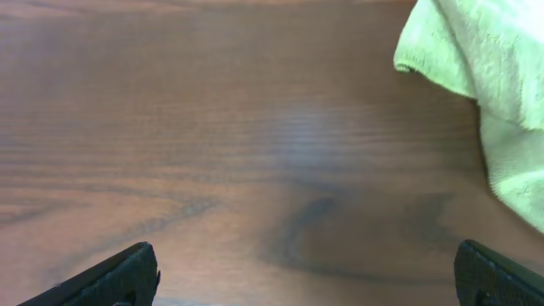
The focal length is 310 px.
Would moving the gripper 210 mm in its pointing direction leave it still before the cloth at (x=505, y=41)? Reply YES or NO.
NO.
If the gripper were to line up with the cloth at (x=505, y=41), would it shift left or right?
Right.
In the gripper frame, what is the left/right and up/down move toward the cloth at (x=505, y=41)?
118 mm right, 56 mm up.
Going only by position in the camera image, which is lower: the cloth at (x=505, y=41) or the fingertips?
The fingertips.
